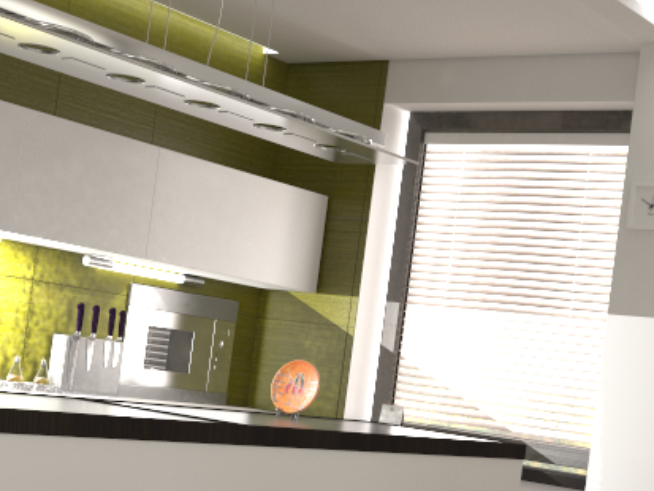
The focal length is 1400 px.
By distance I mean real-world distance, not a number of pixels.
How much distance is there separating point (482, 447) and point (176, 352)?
1.86 meters

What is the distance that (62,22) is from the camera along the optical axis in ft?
11.4

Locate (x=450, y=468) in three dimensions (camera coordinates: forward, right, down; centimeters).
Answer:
(441, 39, 71)

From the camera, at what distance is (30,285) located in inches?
212

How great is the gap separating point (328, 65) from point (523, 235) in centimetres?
123

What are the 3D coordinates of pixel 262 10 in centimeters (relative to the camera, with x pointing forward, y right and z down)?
(561, -25, -92)

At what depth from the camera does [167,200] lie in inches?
215

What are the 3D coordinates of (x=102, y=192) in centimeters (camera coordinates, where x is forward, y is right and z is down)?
(521, -82, -19)

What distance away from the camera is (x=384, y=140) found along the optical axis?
453 centimetres

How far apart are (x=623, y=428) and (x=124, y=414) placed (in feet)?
7.55

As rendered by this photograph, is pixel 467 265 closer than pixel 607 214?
No

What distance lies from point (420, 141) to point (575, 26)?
3.88ft

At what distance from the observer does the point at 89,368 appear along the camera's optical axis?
5.43 m

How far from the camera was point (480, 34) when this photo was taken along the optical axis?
5502 mm

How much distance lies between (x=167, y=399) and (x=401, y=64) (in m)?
1.76

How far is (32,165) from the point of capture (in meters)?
4.95

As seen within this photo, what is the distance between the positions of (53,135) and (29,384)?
0.91 meters

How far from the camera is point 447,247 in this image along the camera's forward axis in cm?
609

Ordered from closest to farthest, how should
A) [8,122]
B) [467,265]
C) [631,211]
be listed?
1. [8,122]
2. [631,211]
3. [467,265]

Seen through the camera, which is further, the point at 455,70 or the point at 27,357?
the point at 455,70

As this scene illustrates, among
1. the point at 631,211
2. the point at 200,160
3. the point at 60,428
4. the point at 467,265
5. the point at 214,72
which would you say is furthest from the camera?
the point at 467,265

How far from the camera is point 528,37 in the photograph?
5447 mm
